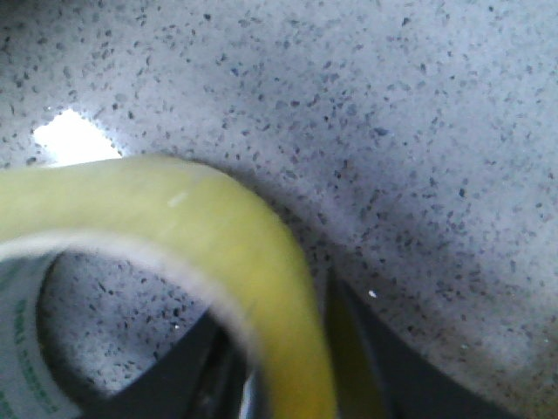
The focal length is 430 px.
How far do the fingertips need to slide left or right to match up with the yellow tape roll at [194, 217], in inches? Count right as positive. -0.7
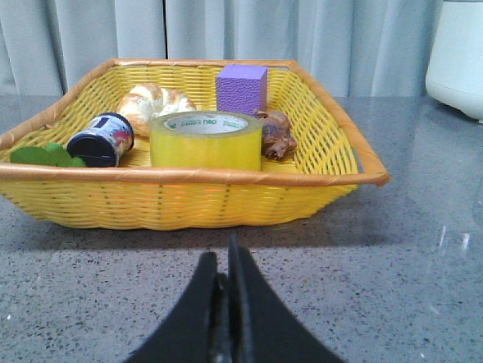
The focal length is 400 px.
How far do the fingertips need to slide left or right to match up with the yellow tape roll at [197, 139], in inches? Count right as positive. -0.9
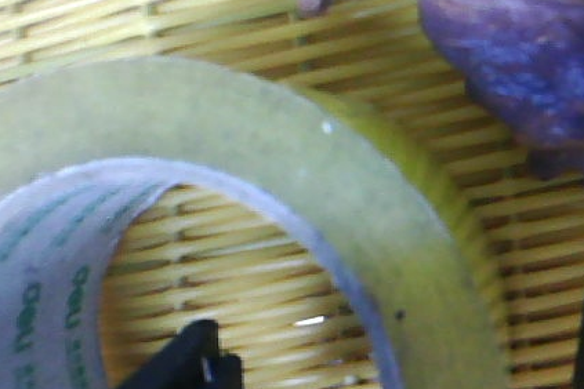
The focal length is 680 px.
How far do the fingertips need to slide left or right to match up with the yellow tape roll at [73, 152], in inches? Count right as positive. -2.0
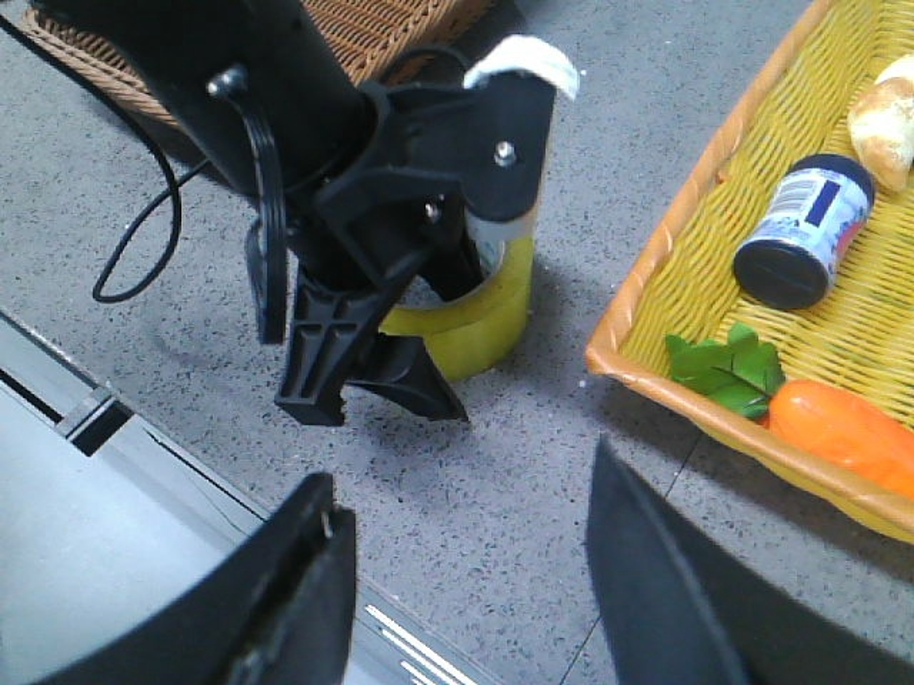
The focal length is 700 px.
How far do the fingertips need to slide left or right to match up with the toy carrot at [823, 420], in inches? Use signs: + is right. 5.9
